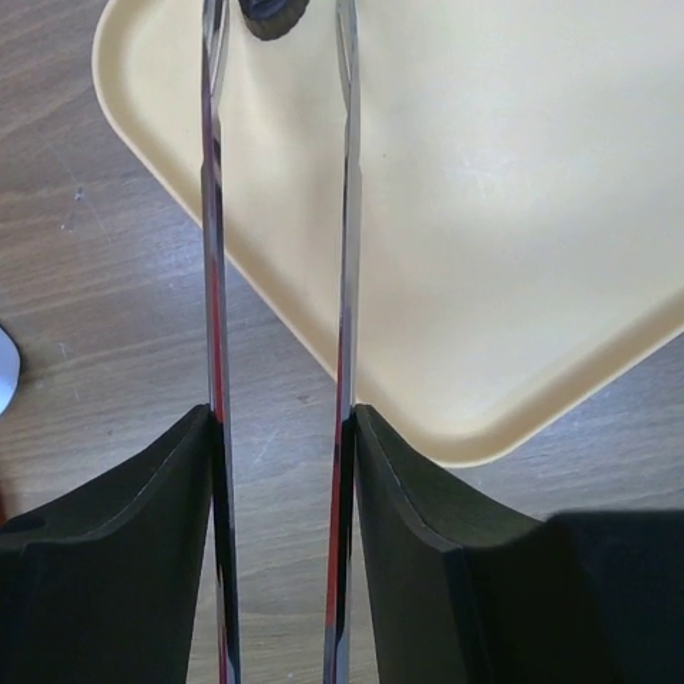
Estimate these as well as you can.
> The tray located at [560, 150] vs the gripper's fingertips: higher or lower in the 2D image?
Higher
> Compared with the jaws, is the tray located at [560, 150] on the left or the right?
Right
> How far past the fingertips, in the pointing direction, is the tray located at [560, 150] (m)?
~0.10 meters
